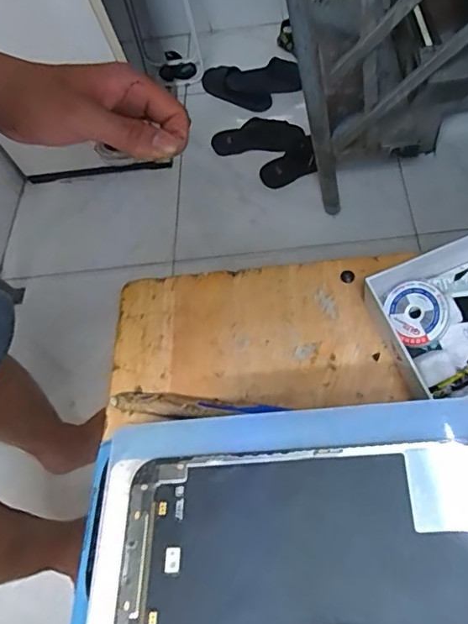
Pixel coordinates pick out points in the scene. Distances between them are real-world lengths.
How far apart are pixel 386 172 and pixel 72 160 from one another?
2.730ft

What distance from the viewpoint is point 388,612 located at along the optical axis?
0.209 meters

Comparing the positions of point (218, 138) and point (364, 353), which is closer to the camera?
point (364, 353)

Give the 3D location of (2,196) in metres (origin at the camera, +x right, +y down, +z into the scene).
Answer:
(-0.594, -0.316, 1.401)

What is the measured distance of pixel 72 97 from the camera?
0.320 m

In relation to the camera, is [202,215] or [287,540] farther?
[202,215]

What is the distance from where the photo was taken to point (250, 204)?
53.76 inches

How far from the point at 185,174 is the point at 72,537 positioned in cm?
89.1

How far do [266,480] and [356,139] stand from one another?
999 mm

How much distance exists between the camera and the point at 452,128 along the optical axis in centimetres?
131.1

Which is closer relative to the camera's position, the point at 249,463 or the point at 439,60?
the point at 249,463

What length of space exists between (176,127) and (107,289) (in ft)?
3.106

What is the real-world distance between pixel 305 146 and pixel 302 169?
0.114 metres

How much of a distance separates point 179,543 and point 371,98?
3.000ft

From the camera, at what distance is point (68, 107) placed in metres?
0.314

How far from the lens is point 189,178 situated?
1.420 meters

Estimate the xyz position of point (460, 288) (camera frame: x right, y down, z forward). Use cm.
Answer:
(17.3, -1.9, 38.0)

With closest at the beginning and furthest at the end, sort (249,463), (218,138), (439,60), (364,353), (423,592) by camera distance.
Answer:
(423,592) → (249,463) → (364,353) → (439,60) → (218,138)

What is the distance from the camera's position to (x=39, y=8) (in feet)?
3.037

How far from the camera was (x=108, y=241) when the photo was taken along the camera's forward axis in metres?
1.471

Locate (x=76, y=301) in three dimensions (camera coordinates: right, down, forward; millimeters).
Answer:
(-354, -40, 1263)

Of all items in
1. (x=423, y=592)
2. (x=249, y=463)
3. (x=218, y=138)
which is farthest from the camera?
(x=218, y=138)

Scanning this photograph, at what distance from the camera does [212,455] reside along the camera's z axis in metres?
0.245
